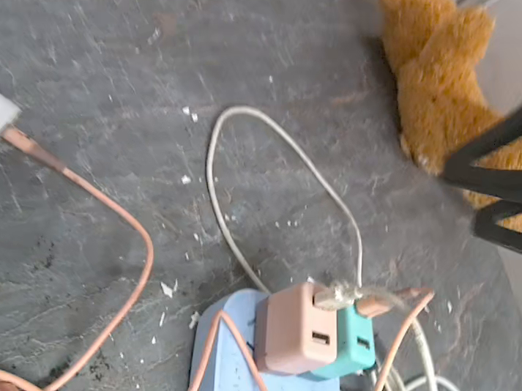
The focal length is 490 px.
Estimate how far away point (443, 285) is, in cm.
53.3
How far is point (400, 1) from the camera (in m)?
0.56
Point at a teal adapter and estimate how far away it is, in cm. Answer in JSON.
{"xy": [352, 327], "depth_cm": 27.8}
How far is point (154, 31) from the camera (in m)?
0.36
